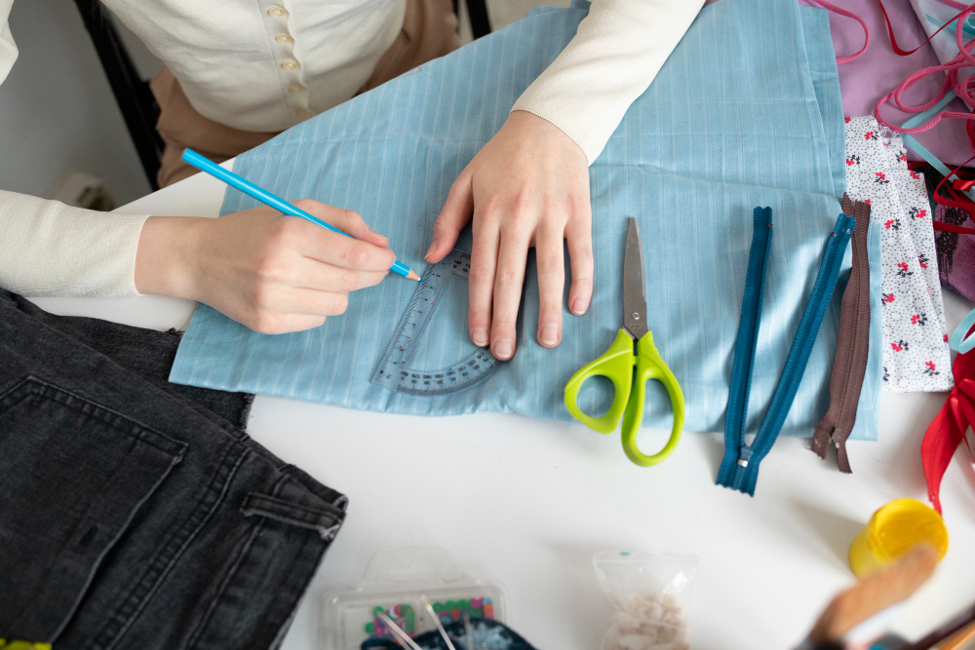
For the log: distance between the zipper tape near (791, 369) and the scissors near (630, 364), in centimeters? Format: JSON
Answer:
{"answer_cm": 10.8}
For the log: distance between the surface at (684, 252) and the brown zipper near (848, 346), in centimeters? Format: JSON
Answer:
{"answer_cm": 12.8}
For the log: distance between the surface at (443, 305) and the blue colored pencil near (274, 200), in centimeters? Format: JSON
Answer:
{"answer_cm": 13.9}
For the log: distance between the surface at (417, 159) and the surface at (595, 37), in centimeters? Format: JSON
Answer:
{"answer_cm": 18.3}
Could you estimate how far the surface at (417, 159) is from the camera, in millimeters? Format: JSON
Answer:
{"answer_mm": 603}
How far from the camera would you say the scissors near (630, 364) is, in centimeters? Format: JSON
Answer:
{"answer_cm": 48.4}
